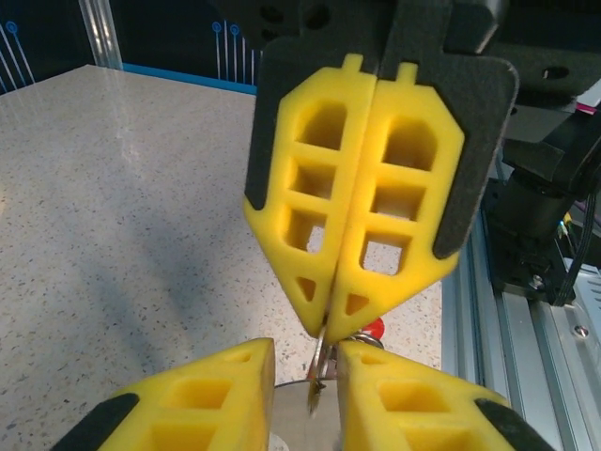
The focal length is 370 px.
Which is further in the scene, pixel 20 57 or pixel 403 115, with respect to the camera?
pixel 20 57

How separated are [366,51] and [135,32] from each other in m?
0.833

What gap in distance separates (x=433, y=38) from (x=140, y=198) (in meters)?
0.393

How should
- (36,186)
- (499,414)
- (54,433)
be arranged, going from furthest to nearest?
(36,186)
(54,433)
(499,414)

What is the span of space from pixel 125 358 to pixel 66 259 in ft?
0.417

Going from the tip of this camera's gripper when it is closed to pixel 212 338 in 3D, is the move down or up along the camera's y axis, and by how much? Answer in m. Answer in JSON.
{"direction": "down", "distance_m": 0.052}

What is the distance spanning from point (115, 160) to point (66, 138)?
9.9 centimetres

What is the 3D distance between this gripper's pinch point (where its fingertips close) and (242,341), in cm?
19.6

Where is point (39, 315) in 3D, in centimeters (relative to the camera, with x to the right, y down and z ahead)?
(-20.2, 7.0, 28.0)

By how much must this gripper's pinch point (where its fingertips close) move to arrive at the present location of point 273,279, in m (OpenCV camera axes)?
(-0.025, 0.014, 0.233)

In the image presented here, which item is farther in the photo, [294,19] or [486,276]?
[486,276]

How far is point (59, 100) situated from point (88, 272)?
0.425 metres

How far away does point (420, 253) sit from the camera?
77 mm

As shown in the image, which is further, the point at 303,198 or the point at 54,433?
the point at 54,433

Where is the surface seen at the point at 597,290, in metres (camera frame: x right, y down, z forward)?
(0.280, 0.062, 0.340)

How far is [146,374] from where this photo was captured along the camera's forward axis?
0.824ft

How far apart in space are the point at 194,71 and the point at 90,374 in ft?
2.175

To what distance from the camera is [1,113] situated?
0.543m

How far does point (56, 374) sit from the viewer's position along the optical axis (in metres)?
0.246

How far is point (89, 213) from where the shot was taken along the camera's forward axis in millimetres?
378

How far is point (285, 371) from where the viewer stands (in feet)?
0.853

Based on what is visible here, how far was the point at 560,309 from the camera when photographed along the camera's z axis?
1.050 ft

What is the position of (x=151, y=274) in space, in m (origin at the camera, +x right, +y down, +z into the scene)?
(-0.131, 0.044, 0.320)

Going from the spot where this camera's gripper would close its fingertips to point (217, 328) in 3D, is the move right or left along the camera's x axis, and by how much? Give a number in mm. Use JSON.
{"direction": "left", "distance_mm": 66}

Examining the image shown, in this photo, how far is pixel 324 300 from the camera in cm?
8.6

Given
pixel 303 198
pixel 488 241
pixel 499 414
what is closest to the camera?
pixel 499 414

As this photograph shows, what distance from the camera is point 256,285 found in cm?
32.0
